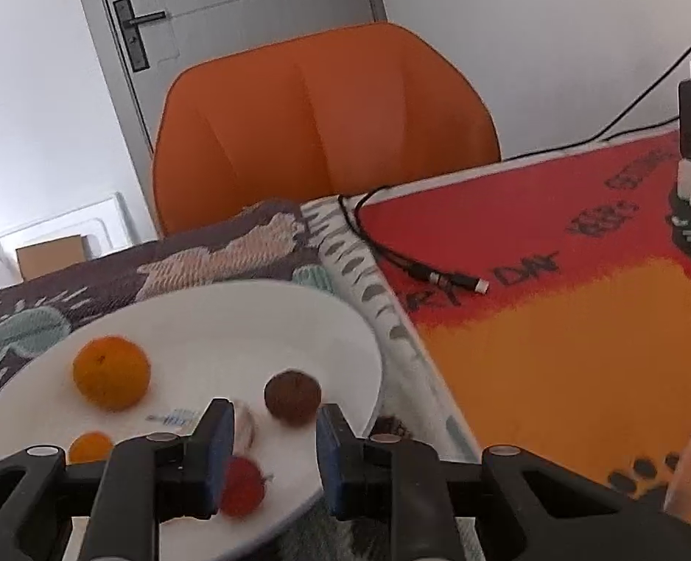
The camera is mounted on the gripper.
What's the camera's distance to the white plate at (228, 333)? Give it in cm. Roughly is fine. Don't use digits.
Thirty centimetres
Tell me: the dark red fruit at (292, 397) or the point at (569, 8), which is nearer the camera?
The dark red fruit at (292, 397)
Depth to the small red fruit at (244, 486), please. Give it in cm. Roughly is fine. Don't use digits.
Twenty centimetres
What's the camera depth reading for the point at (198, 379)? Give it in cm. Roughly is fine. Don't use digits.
Twenty-nine centimetres
